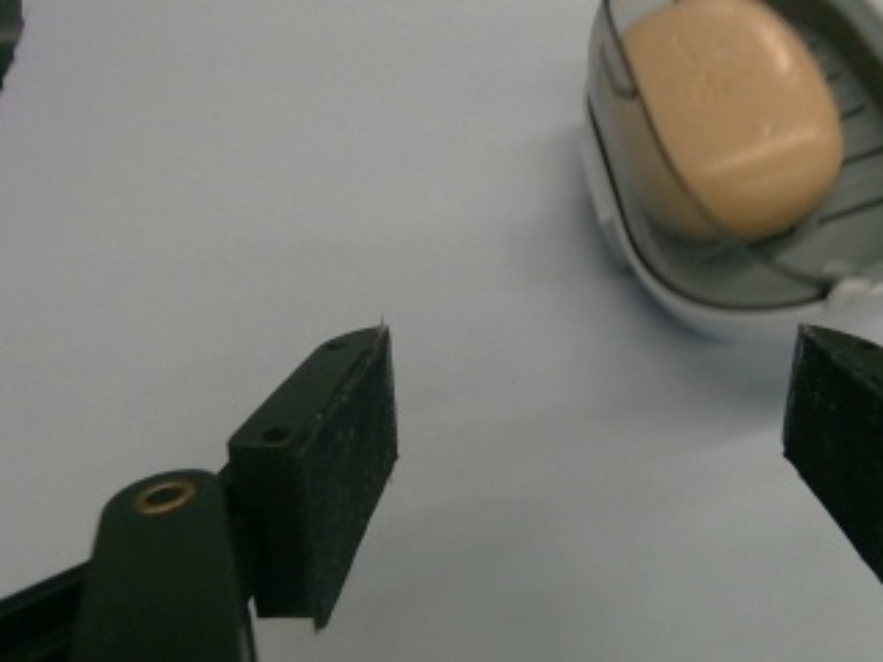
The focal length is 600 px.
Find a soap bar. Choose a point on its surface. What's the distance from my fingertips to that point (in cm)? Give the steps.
Where the fingertips would meet: pixel (578, 371), depth ≈ 11.4 cm
Soap bar: pixel (727, 75), depth ≈ 16.7 cm
Forward = object depth - fingertip depth = 16.7 - 11.4 = 5.3 cm
Right of the fingertips ≈ 4.6 cm
Down from the fingertips ≈ -7.9 cm
Straight-line distance = √(forward² + right² + down²) = √(5.3² + 4.6² + (-7.9)²) = 10.6 cm
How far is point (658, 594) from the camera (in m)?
0.138
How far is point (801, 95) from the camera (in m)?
0.163
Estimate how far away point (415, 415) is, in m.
0.159
